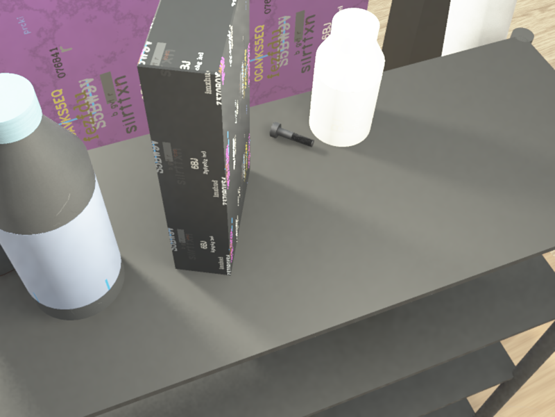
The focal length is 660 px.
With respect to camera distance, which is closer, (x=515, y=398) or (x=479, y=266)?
(x=479, y=266)

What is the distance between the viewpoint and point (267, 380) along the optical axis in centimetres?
54.8

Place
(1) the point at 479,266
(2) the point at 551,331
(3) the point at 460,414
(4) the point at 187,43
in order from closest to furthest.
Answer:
(4) the point at 187,43 → (1) the point at 479,266 → (2) the point at 551,331 → (3) the point at 460,414

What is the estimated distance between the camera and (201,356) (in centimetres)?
38.7

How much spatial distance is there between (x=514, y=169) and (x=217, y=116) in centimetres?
26.7

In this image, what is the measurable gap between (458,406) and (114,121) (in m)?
0.74

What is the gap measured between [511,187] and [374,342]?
186 millimetres

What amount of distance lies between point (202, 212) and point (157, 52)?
106 mm

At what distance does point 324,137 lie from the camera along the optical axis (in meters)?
0.48

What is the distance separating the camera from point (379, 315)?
58.6 cm

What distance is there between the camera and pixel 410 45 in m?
2.06

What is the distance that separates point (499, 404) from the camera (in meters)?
0.79

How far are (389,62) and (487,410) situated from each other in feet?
5.21

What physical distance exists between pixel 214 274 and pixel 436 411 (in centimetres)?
56.1

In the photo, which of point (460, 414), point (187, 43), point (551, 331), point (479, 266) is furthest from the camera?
point (460, 414)

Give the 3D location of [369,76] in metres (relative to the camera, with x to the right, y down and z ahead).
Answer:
(0.060, -0.087, 0.432)

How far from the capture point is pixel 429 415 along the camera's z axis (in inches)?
34.02

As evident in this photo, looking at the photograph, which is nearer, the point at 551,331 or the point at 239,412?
the point at 239,412

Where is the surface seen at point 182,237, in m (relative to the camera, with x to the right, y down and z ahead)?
(-0.056, 0.017, 0.387)

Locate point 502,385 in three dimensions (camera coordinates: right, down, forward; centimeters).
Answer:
(25.9, 20.3, 75.8)

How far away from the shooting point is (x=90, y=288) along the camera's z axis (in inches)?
14.83

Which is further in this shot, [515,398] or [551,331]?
[515,398]

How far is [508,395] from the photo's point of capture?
0.76 metres
